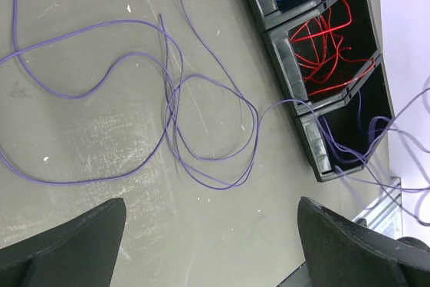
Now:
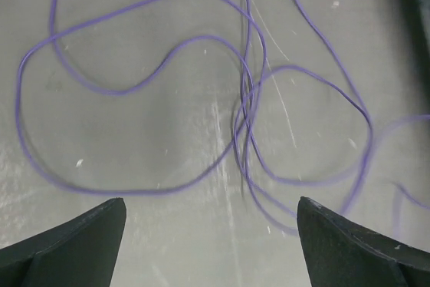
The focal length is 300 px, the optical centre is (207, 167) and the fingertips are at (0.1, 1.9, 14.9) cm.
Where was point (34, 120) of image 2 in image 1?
[2, 125]
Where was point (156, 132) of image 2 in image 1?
[107, 129]
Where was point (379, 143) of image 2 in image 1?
[258, 127]
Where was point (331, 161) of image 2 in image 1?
[231, 142]
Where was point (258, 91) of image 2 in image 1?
[178, 93]
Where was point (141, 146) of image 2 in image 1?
[96, 142]
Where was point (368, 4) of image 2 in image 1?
[238, 34]
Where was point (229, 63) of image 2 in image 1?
[155, 73]
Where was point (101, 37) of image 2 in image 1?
[56, 52]
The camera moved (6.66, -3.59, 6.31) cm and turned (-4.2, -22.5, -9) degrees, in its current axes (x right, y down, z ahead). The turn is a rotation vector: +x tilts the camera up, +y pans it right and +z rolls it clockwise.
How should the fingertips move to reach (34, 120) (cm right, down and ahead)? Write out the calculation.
Same point in image 1: (2, 125)
Lens distortion: small
Without the rotation = (2, 125) rotated by (4.2, 22.5, 9) degrees = (151, 92)
Disparity in x = 151 - 34 = 117 px
Pixels from centre = 151 - 207 = -56 px
Depth = (focal length * move right - pixels from centre * move ahead) / disparity = (300 * 6.66 - (-56) * 6.31) / 117 = (1998 - (-353.36)) / 117 = 2351.36 / 117 = 20.1 cm
Right of the camera = (x - centre x) * depth / focal length = (34 - 207) * 20.1 / 300 = -11.6 cm
Down from the camera = (y - centre y) * depth / focal length = (120 - 167) * 20.1 / 300 = -3.1 cm
Offset = (right, down, depth) - fingertips = (-11.6, -3.1, 20.1) - (0.1, 1.9, 14.9) = (-11.7, -5.0, 5.2) cm
If I closed now, would that point be between the fingertips? no
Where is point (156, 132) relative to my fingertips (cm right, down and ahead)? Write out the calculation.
Same point in image 1: (107, 129)
Lens distortion: small
Without the rotation = (107, 129) rotated by (4.2, 22.5, 9) degrees = (236, 103)
Disparity in x = 236 - 156 = 80 px
Pixels from centre = 236 - 207 = 29 px
Depth = (focal length * move right - pixels from centre * move ahead) / disparity = (300 * 6.66 - 29 * 6.31) / 80 = (1998 - 182.99) / 80 = 1815.01 / 80 = 22.7 cm
Right of the camera = (x - centre x) * depth / focal length = (156 - 207) * 22.7 / 300 = -3.9 cm
Down from the camera = (y - centre y) * depth / focal length = (132 - 167) * 22.7 / 300 = -2.6 cm
Offset = (right, down, depth) - fingertips = (-3.9, -2.6, 22.7) - (0.1, 1.9, 14.9) = (-4.0, -4.5, 7.8) cm
If I closed now, would that point be between the fingertips? no
